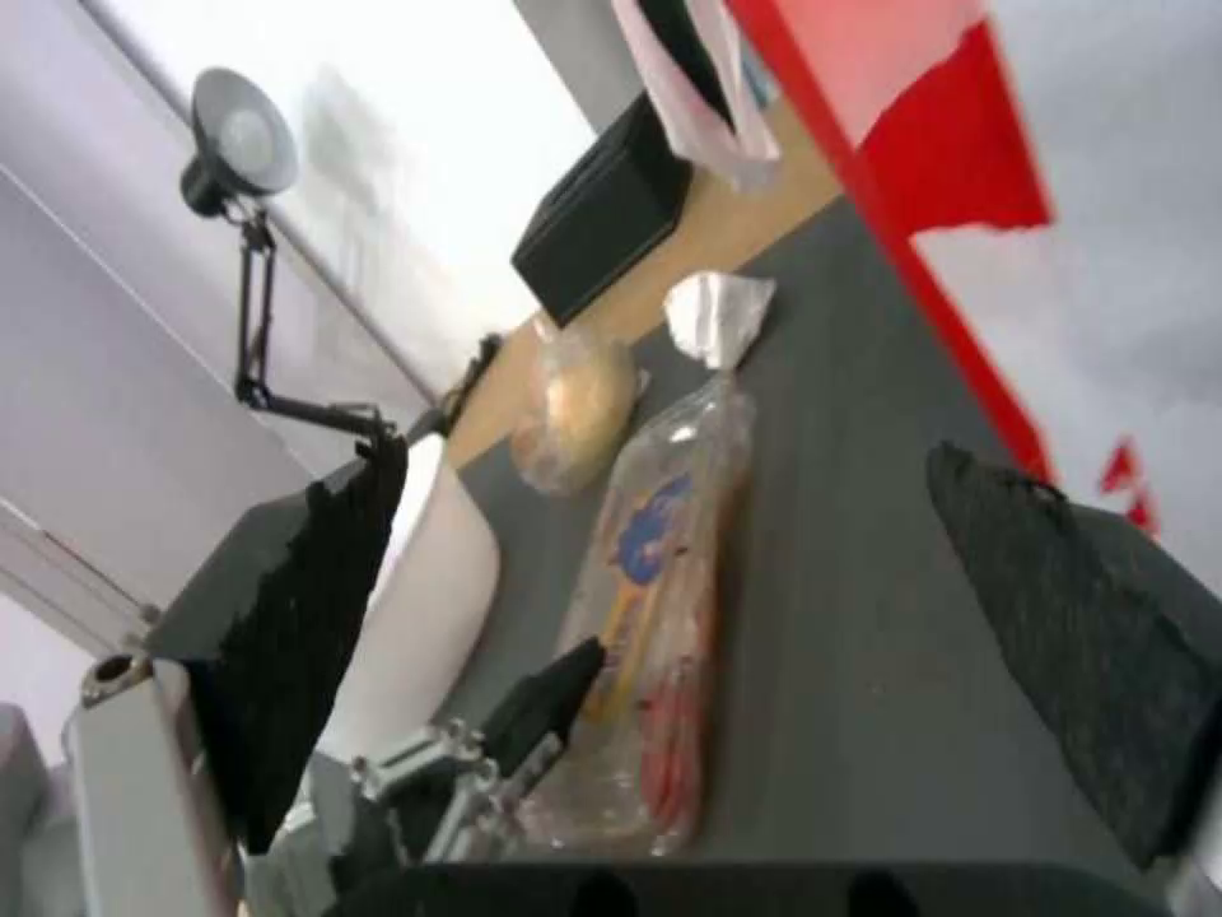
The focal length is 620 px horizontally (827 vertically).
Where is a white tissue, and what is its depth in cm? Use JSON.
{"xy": [714, 310], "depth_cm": 41.8}
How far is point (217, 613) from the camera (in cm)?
7.5
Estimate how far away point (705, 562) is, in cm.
30.5
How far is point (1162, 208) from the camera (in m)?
0.105
